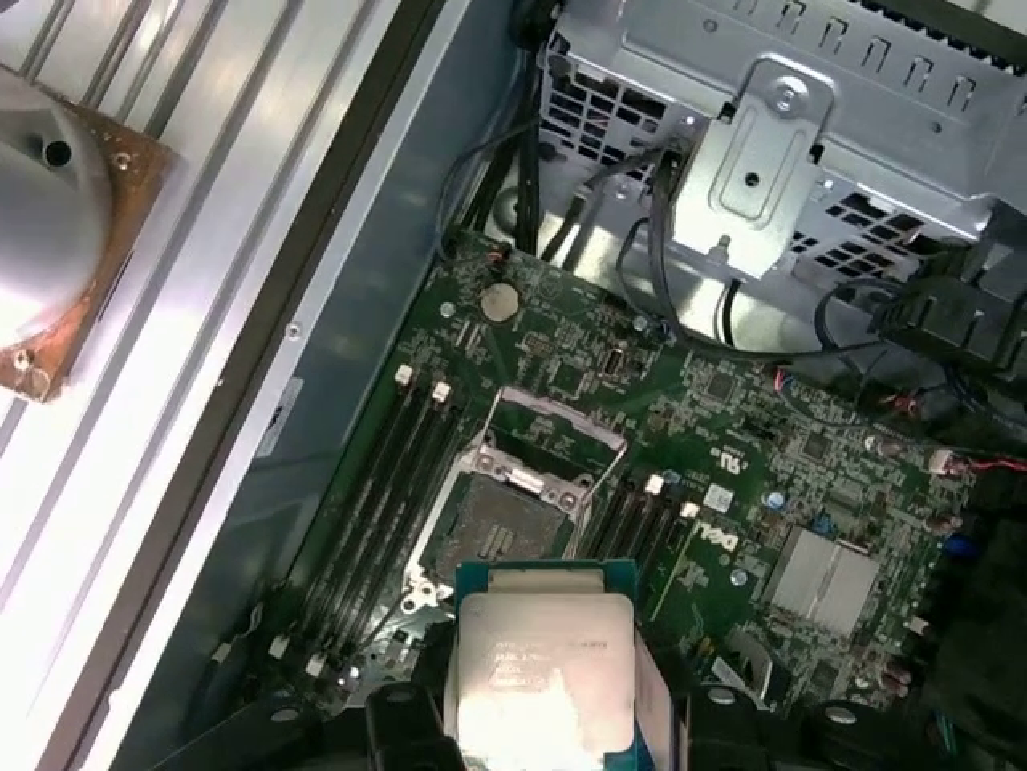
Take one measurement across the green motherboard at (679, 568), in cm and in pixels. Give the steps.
Real size ~ 29.8 cm
Edges: (357, 427), (887, 659)
Apparent size = sqrt((887 - 357)**2 + (659 - 427)**2) = 579 px
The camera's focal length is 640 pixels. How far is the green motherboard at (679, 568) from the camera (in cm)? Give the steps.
Distance from the camera = focal length * real size / apparent size = 640 * 29.8 / 579 = 32.9 cm
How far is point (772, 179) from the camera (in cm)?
25.2
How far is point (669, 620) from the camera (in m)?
0.325
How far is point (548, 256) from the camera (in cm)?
34.5
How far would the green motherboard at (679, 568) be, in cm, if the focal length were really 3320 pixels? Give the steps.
Distance from the camera = focal length * real size / apparent size = 3320 * 29.8 / 579 = 170.9 cm
